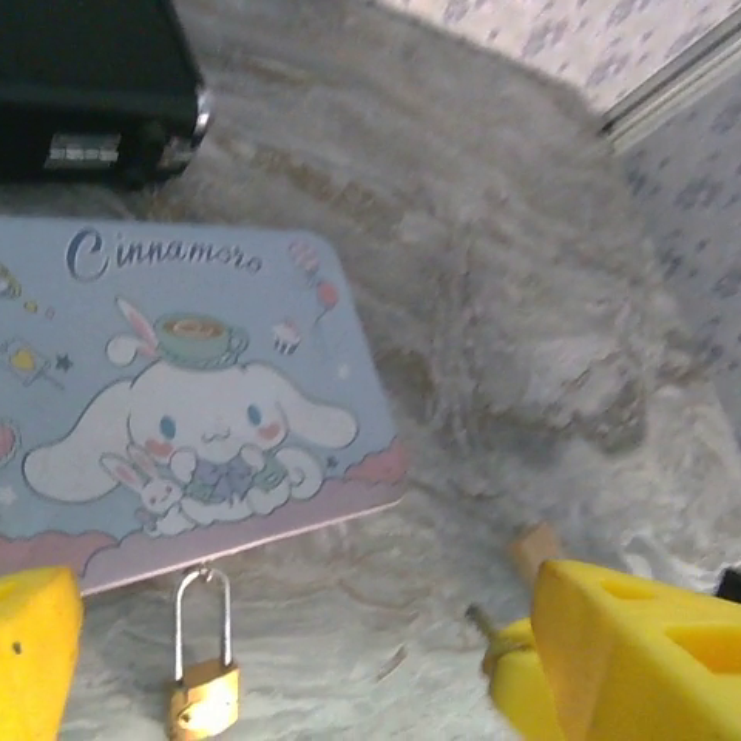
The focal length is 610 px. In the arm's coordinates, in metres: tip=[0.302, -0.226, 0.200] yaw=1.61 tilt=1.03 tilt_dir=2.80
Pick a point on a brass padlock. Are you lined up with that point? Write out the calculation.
Brass padlock: at (201, 695)
Going straight down, the gripper lands at: (56, 646)
Error right in the image ≈ 0.054 m
Error up in the image ≈ -0.017 m
Image right, in the arm's axes = (cos(yaw), sin(yaw)) = (cos(1.61), sin(1.61)) = (-0.039, 0.999)
Image up, in the arm's axes = (-sin(yaw), cos(yaw)) = (-0.999, -0.039)
Move = error right · image right + error up · image up = 0.054 · (-0.039, 0.999) + (-0.017) · (-0.999, -0.039) = (0.015, 0.055) m
Target = tip + move = (0.302, -0.226) + (0.015, 0.055) = (0.317, -0.171) m
Length of the move = √(0.015² + 0.055²) = 0.057 m
Lined up (within 0.02 m)? 0.057 ≥ 0.02, so no
